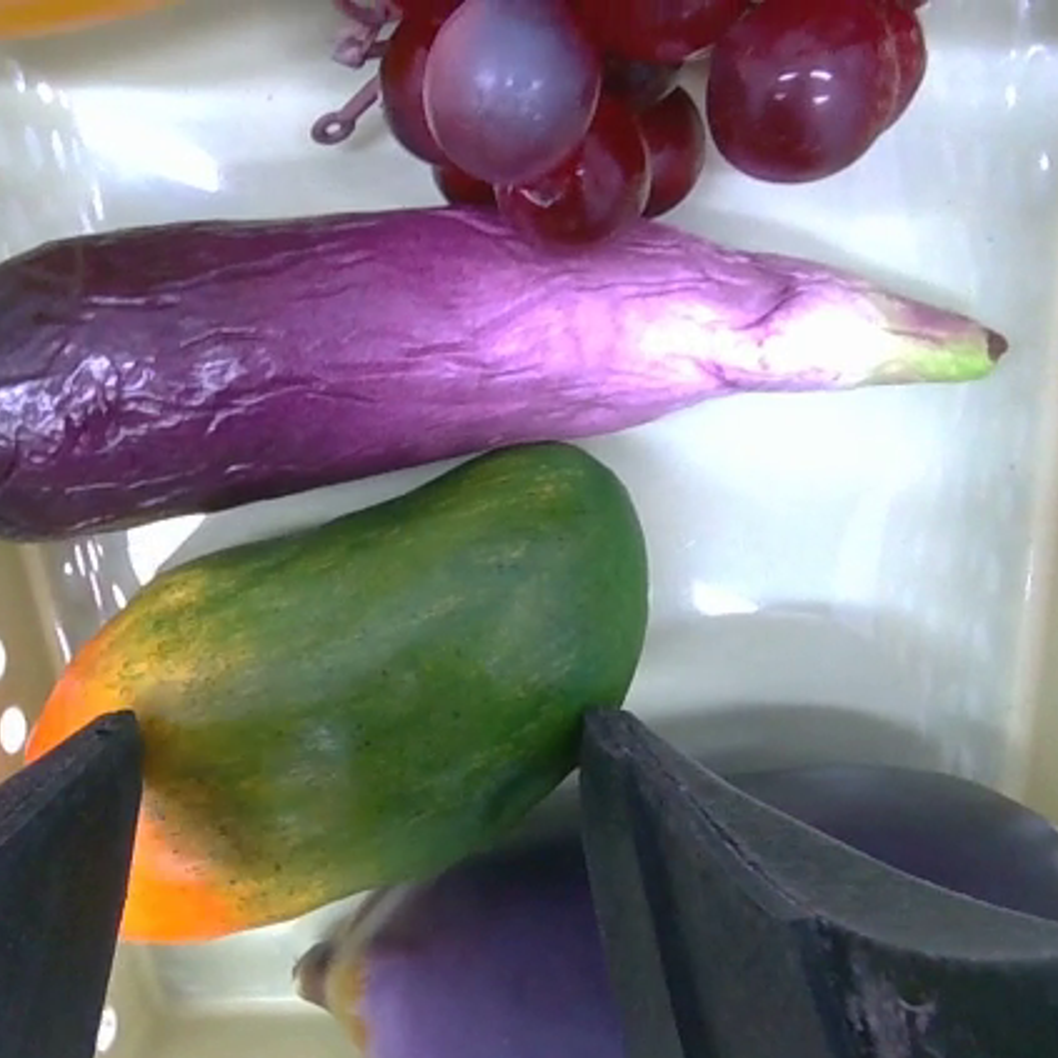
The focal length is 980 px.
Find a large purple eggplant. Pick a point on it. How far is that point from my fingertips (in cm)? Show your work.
Where the fingertips would meet: at (374, 736), depth ≈ 14.9 cm
Large purple eggplant: at (131, 376), depth ≈ 13.1 cm
Forward = object depth − fingertip depth = 13.1 − 14.9 = -1.8 cm
Right of the fingertips ≈ -3.2 cm
Down from the fingertips ≈ -5.0 cm
Total distance = √(forward² + right² + down²) = √((-1.8)² + (-3.2)² + (-5.0)²) = 6.2 cm
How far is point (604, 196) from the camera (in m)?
0.12
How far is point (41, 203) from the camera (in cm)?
17.0
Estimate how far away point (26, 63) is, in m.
0.16
